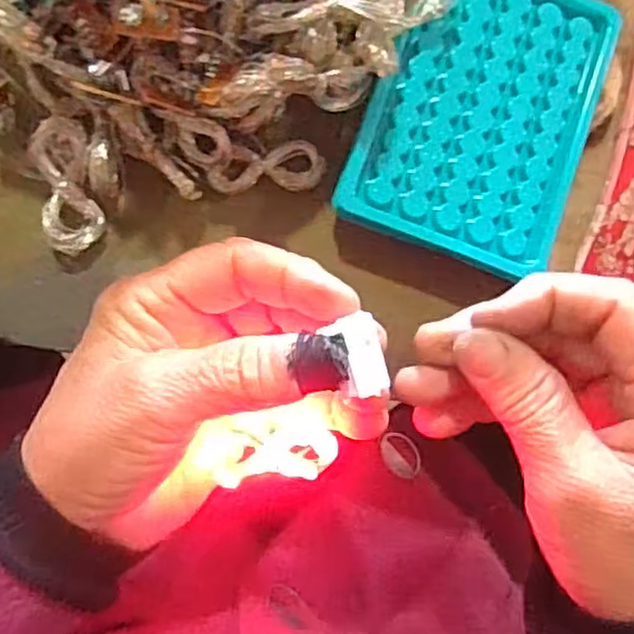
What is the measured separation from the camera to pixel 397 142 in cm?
30.1

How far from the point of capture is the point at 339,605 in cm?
35.8

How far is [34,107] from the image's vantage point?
0.295m

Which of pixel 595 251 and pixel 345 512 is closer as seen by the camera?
pixel 595 251

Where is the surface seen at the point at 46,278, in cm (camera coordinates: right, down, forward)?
(-11.3, -1.6, 29.5)

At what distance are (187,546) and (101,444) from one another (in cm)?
14.9

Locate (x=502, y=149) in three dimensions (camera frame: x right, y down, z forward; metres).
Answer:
(0.082, -0.073, 0.308)

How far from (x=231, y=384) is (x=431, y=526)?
0.700ft

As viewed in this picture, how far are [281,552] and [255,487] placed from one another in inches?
1.43

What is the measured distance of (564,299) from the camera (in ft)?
0.725

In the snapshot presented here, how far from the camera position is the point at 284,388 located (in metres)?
0.220

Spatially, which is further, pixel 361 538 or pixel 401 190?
pixel 361 538

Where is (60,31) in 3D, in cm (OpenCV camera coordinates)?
(-9.1, -10.2, 25.6)

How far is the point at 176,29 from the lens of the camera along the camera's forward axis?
0.253 metres

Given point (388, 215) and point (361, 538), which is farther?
point (361, 538)

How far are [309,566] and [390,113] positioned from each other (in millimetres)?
229

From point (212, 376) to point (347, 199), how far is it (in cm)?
11.4

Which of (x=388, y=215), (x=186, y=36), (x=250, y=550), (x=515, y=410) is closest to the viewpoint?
(x=515, y=410)

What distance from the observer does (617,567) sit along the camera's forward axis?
0.207 m

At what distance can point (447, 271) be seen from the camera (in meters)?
0.318

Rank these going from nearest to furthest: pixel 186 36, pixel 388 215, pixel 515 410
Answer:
pixel 515 410
pixel 186 36
pixel 388 215

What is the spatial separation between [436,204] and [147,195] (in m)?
0.125

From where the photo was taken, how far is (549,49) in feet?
1.034
